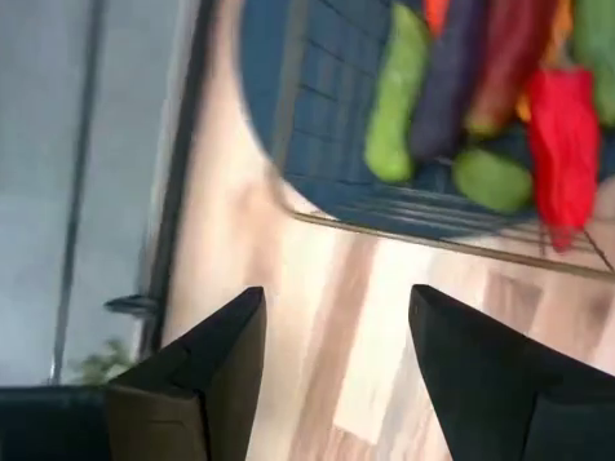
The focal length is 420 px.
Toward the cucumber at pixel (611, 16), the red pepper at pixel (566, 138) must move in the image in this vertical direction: up.
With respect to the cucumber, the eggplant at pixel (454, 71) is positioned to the left in the frame.
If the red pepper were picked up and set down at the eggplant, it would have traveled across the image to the left.
